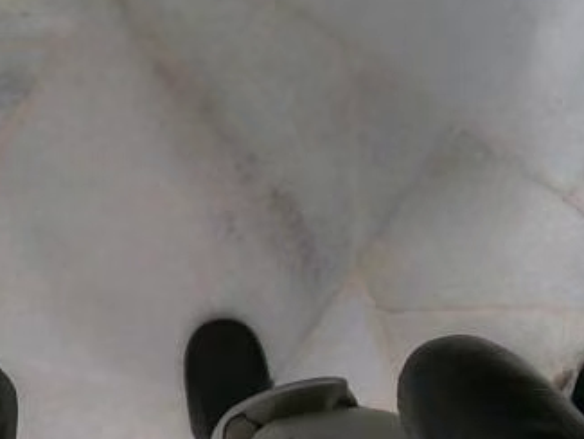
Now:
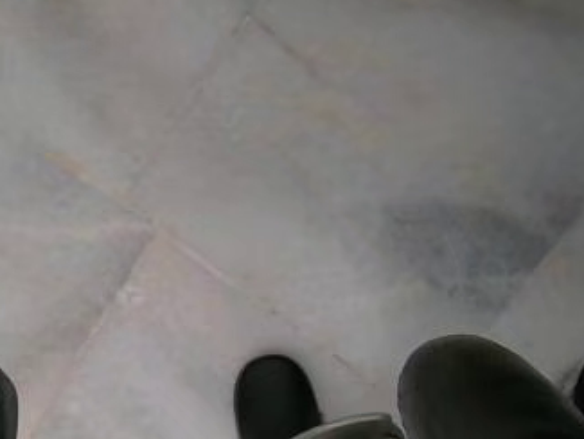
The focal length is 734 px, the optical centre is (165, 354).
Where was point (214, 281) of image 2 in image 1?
hidden
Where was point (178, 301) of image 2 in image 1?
hidden
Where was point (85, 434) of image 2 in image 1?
out of view
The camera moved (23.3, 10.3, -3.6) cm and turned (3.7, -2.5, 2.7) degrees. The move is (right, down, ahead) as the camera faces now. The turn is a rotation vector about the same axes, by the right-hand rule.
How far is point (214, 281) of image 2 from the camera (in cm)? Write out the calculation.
Same point in image 1: hidden, so can't triangulate
Depth ~ 63.3 cm
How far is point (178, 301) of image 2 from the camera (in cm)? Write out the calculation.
Same point in image 1: hidden, so can't triangulate
Depth ~ 63.6 cm
